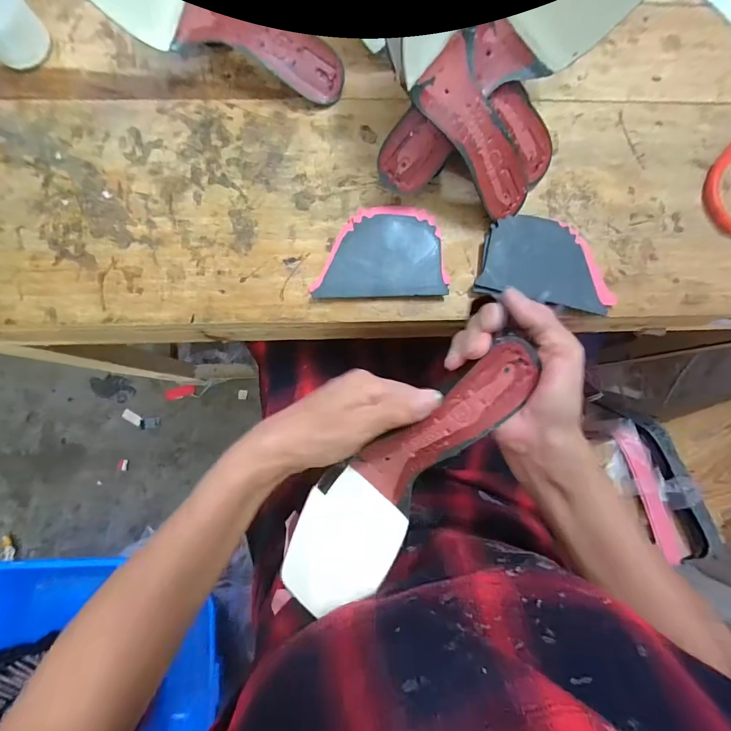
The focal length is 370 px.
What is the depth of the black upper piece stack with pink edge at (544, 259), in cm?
37.6
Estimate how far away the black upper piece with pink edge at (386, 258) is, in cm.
37.0
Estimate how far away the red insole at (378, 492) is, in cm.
27.2
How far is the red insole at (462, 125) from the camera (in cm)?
33.7
